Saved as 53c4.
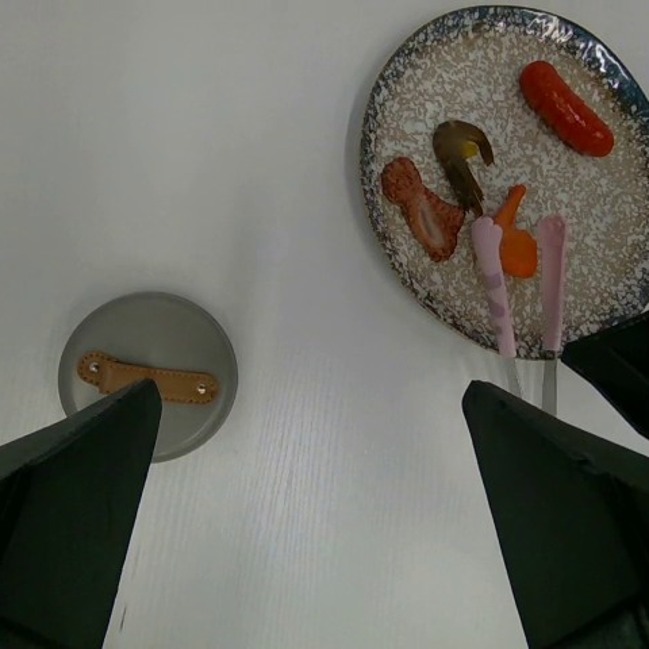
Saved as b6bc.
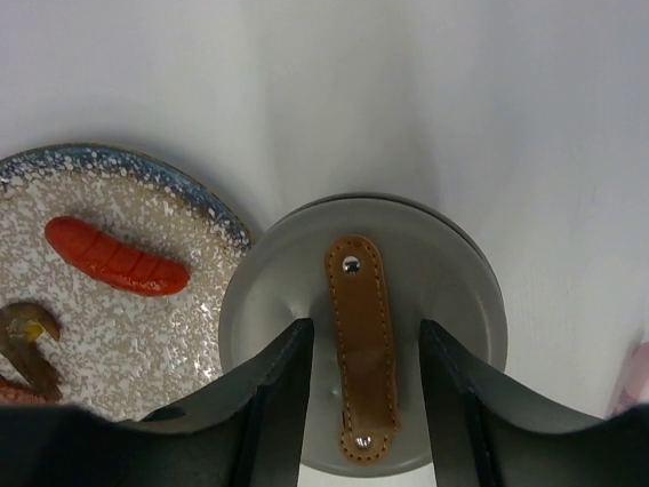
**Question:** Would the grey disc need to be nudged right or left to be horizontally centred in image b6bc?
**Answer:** left

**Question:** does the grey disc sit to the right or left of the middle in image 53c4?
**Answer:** left

